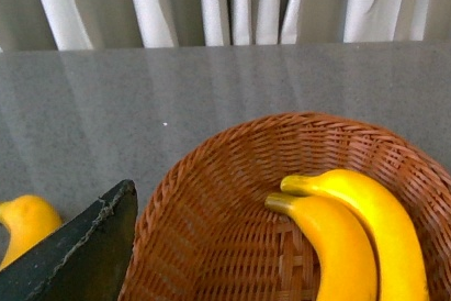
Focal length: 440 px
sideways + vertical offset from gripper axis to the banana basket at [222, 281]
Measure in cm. Move 5.3 centimetres left and 21.5 centimetres down.
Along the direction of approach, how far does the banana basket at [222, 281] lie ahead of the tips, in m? About 0.139 metres along the axis.
